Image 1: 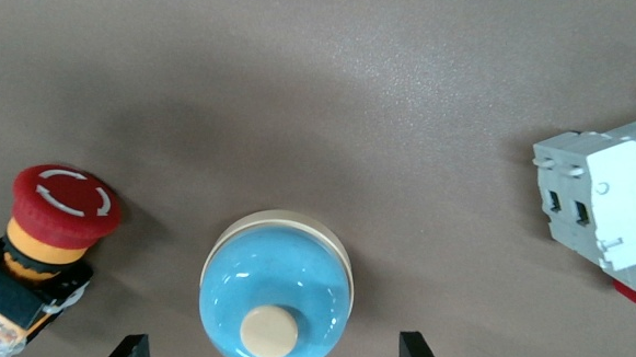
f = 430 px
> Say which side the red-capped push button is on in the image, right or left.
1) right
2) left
2)
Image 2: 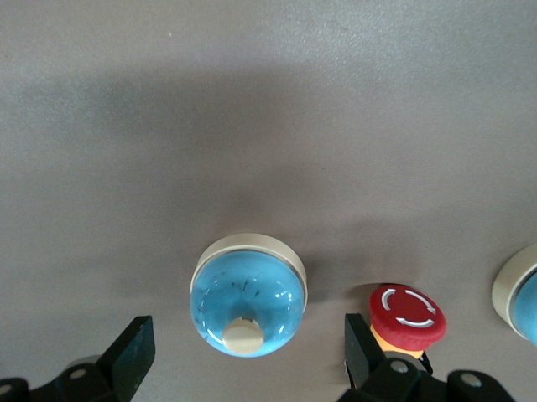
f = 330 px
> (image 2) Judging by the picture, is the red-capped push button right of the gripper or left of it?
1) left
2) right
2)
